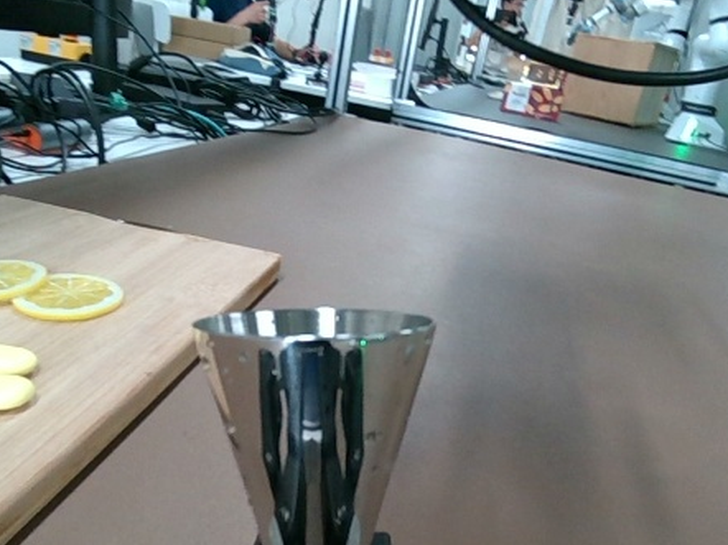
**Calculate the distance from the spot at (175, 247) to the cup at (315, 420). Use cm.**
39.4

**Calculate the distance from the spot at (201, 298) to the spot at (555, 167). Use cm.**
108.7

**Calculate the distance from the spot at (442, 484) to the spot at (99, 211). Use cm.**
42.5

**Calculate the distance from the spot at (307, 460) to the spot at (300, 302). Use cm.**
36.4

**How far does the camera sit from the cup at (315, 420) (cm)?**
10.2

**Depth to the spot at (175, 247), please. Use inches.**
18.6

